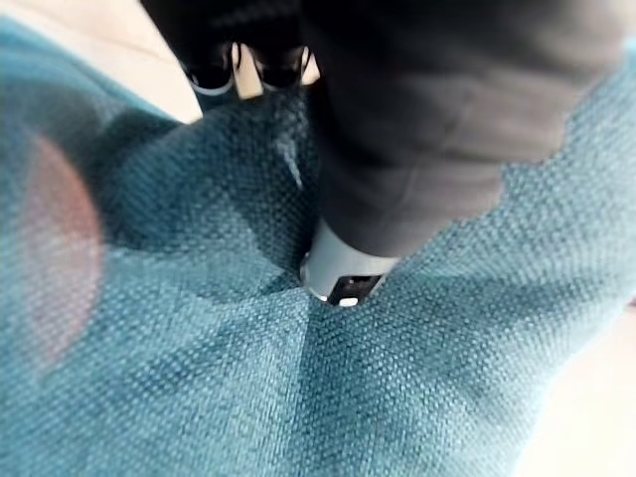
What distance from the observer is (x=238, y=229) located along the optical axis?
3.66 inches

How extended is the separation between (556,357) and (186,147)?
5.27 inches

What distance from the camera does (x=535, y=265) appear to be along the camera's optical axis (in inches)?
3.81

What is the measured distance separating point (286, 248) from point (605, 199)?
0.086 m

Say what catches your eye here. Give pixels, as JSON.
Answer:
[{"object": "teal cloth", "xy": [248, 378]}]

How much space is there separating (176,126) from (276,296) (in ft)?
0.199

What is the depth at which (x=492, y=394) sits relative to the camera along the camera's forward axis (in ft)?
0.340

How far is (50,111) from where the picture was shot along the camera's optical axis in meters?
0.088

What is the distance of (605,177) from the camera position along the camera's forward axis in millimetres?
74

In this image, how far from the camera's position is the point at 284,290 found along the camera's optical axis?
0.108 meters

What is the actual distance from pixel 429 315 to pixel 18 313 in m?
0.124

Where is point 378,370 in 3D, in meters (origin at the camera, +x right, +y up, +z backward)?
(0.019, -0.040, -0.109)

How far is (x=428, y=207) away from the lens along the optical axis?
0.066m

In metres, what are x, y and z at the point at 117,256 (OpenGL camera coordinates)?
(-0.060, 0.000, -0.090)

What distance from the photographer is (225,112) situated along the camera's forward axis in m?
0.087
